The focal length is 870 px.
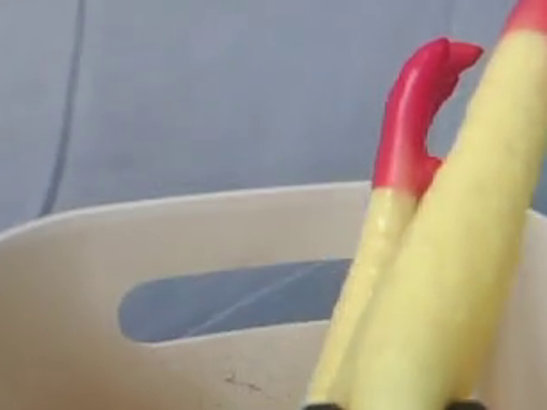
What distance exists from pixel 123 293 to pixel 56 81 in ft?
0.459

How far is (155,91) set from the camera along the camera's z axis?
37.4cm

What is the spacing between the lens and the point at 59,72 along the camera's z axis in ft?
1.179

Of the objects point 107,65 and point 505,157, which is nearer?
point 505,157

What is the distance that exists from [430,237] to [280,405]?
18.7 cm

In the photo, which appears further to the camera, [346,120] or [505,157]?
[346,120]

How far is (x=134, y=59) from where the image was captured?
0.363 meters

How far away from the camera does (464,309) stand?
4.37 inches

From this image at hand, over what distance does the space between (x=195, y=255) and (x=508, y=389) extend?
3.93 inches

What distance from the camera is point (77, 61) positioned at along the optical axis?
1.174 feet

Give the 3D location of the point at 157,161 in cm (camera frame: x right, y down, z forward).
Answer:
(-5.0, -1.9, 39.7)

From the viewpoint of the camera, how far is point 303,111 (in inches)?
15.74

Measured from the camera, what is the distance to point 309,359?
0.281 meters

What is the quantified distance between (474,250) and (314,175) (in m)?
0.312

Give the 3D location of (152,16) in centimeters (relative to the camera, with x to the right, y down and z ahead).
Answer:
(-4.6, -7.3, 35.3)

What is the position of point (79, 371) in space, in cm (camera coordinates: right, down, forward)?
(-5.4, 4.7, 25.6)

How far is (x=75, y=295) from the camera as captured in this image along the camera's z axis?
244mm

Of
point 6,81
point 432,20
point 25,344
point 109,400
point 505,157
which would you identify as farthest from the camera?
point 432,20

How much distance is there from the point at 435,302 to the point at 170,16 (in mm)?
265

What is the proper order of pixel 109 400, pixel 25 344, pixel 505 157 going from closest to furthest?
pixel 505 157 < pixel 25 344 < pixel 109 400

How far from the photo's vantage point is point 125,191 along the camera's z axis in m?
0.403

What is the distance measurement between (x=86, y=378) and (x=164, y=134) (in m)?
0.153
